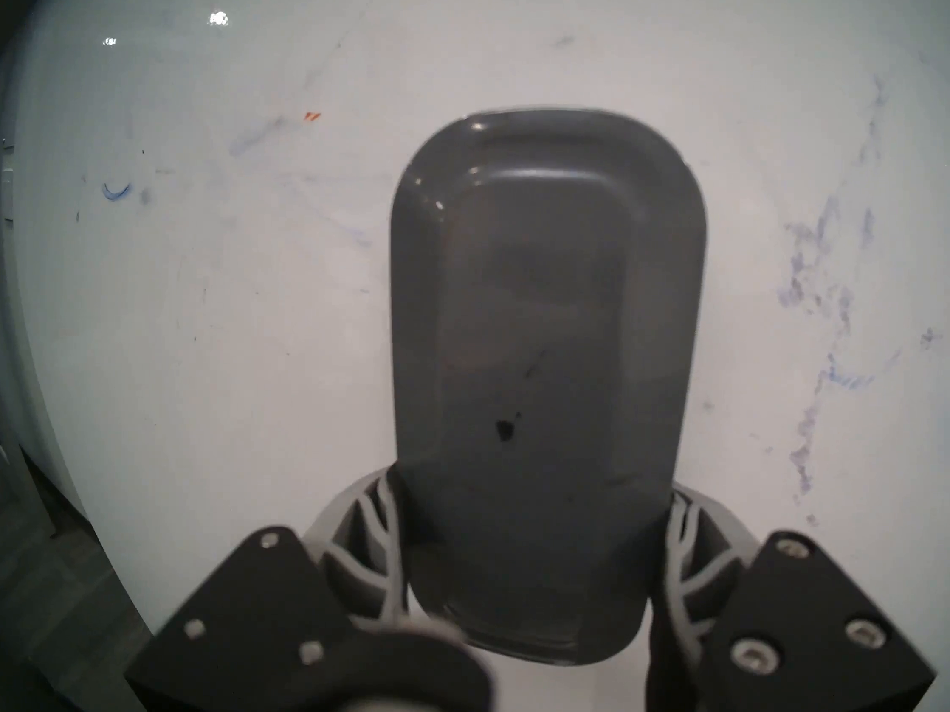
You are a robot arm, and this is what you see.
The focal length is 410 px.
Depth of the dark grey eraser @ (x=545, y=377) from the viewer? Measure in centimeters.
7.6 cm
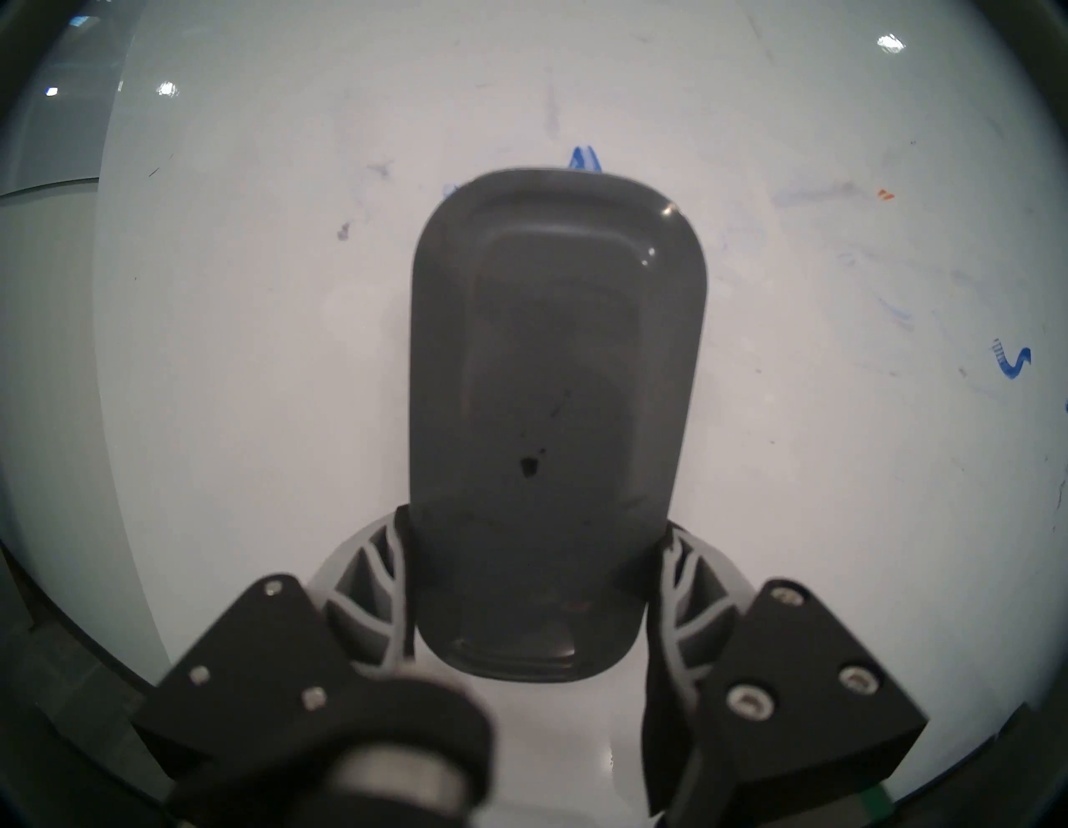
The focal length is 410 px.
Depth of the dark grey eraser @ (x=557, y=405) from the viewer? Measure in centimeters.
8.7 cm
